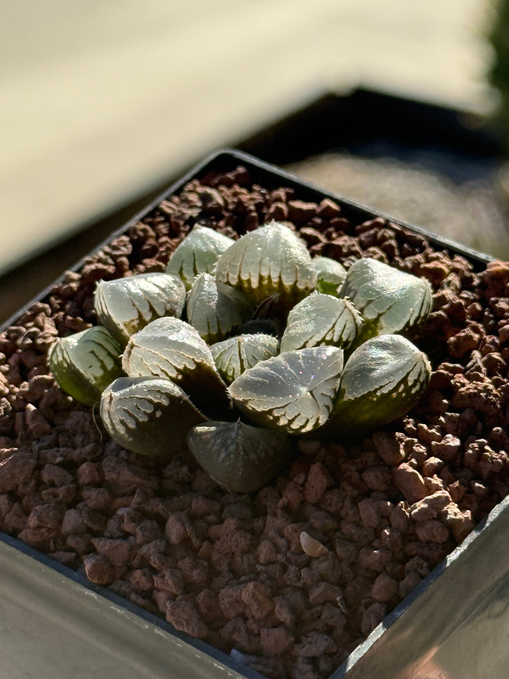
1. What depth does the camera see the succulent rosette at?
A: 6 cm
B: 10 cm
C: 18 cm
C
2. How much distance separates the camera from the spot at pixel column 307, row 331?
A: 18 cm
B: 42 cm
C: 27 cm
A
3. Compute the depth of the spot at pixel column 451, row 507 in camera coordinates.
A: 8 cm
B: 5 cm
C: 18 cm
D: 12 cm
C
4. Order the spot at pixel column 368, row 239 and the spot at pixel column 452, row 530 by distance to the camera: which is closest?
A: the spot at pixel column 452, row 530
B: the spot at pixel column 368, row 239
A
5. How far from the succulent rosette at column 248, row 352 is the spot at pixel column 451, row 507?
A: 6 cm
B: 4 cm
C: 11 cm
B
